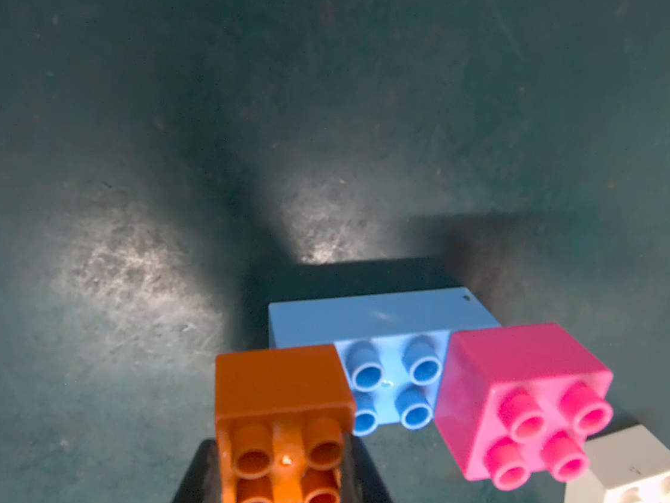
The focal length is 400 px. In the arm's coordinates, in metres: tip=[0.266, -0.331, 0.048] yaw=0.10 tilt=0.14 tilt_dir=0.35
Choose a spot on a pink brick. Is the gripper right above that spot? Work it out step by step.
Pink brick: pixel (523, 406)
Where the gripper would land: (277, 472)
Gap right in the image ≈ 0.055 m
Gap up in the image ≈ 0.017 m
Image right, in the arm's axes = (cos(yaw), sin(yaw)) = (cos(0.10), sin(0.10)) = (0.995, 0.100)
Image up, in the arm's axes = (-sin(yaw), cos(yaw)) = (-0.100, 0.995)
Move = gap right × image right + gap up × image up = 0.055 × (0.995, 0.100) + 0.017 × (-0.100, 0.995) = (0.053, 0.022) m
New position = tip + move = (0.266, -0.331) + (0.053, 0.022) = (0.319, -0.309) m
Length of the move = √(0.053² + 0.022²) = 0.057 m
Lined up (within 0.02 m)? 0.057 ≥ 0.02, so no
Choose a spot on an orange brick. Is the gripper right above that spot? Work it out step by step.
Orange brick: pixel (283, 403)
Where the gripper would land: (277, 472)
Gap right in the image ≈ 0.000 m
Gap up in the image ≈ 0.023 m
Image right, in the arm's axes = (cos(yaw), sin(yaw)) = (cos(0.10), sin(0.10)) = (0.995, 0.100)
Image up, in the arm's axes = (-sin(yaw), cos(yaw)) = (-0.100, 0.995)
Move = gap right × image right + gap up × image up = 0.000 × (0.995, 0.100) + 0.023 × (-0.100, 0.995) = (-0.002, 0.023) m
New position = tip + move = (0.266, -0.331) + (-0.002, 0.023) = (0.264, -0.308) m
Length of the move = √((-0.002)² + 0.023²) = 0.023 m
Lined up (within 0.02 m)? 0.023 ≥ 0.02, so no
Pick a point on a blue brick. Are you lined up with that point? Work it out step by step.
Blue brick: pixel (387, 333)
Where the gripper would land: (277, 472)
Gap right in the image ≈ 0.031 m
Gap up in the image ≈ 0.021 m
Image right, in the arm's axes = (cos(yaw), sin(yaw)) = (cos(0.10), sin(0.10)) = (0.995, 0.100)
Image up, in the arm's axes = (-sin(yaw), cos(yaw)) = (-0.100, 0.995)
Move = gap right × image right + gap up × image up = 0.031 × (0.995, 0.100) + 0.021 × (-0.100, 0.995) = (0.029, 0.024) m
New position = tip + move = (0.266, -0.331) + (0.029, 0.024) = (0.295, -0.307) m
Length of the move = √(0.029² + 0.024²) = 0.038 m
Lined up (within 0.02 m)? 0.038 ≥ 0.02, so no
